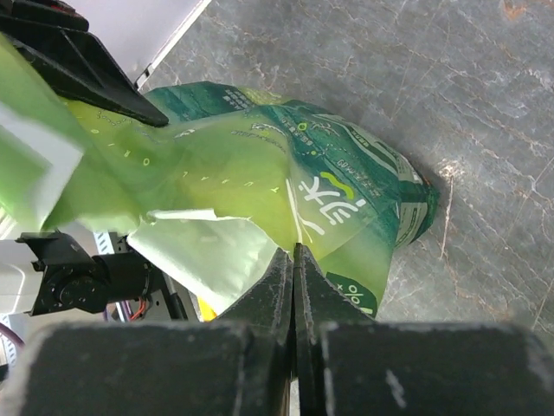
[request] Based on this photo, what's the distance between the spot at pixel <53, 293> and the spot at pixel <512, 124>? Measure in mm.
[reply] 456 mm
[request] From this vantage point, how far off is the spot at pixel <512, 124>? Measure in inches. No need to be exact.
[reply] 11 in
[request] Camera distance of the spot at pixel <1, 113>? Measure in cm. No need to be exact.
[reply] 11 cm
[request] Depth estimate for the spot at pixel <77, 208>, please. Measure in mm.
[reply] 150 mm
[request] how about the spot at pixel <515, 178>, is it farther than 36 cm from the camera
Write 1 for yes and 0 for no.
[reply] 0
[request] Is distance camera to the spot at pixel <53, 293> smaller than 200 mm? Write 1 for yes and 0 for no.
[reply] 0
